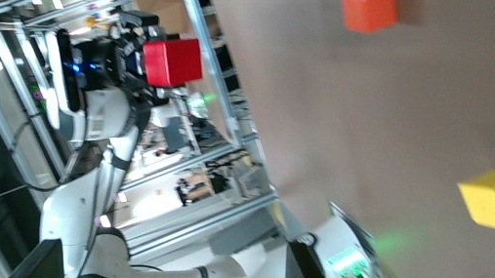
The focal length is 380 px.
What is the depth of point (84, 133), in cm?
51.9
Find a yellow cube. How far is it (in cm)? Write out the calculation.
Location: (487, 193)
Edges: (485, 174), (485, 225)
Span in the image = 225 - 174 = 51 px
True span ≈ 5.9 cm
Distance from the camera = focal length * true span / span in the image = 380 * 5.9 / 51 = 44.0 cm
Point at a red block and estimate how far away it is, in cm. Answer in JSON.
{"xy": [370, 8], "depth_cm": 50.3}
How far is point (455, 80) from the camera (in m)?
0.457
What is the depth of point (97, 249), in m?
0.693
